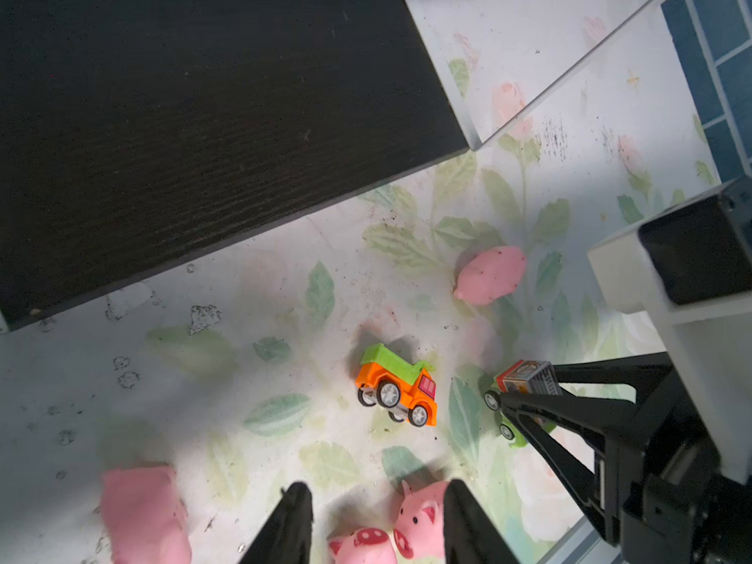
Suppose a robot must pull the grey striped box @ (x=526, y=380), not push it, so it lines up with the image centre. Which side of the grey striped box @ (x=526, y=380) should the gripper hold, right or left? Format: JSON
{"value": "left"}
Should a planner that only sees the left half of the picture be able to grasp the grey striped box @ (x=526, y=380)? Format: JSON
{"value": "no"}
